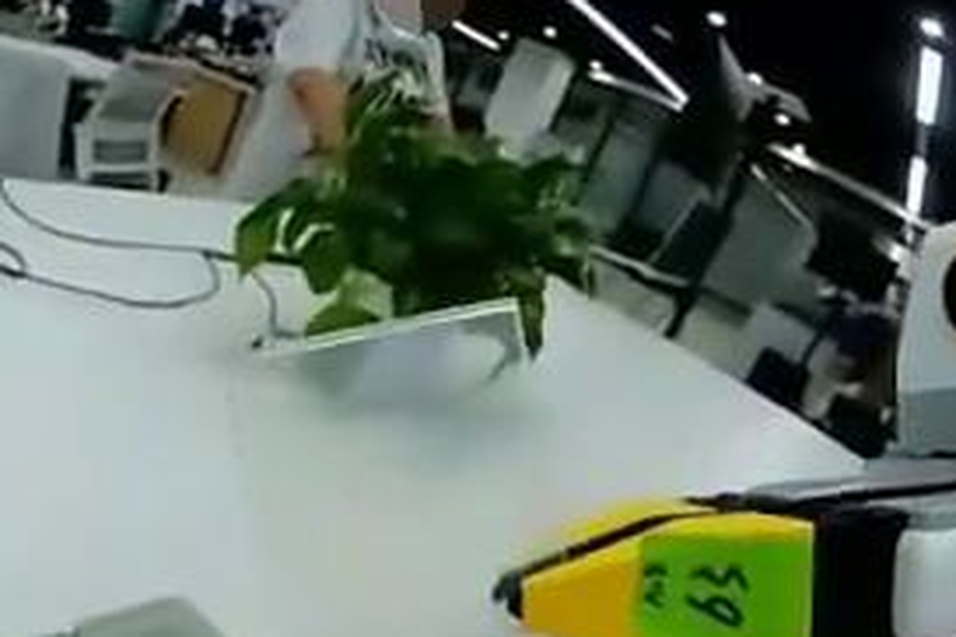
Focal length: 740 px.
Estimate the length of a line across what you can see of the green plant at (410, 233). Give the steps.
Actual size ≈ 26.6 cm
Endpoints: (299, 181), (543, 295)
Apparent size = √((543 − 299)² + (295 − 181)²) = 269 px
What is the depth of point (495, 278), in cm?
66.7
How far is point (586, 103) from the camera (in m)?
5.07
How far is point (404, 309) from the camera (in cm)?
68.3
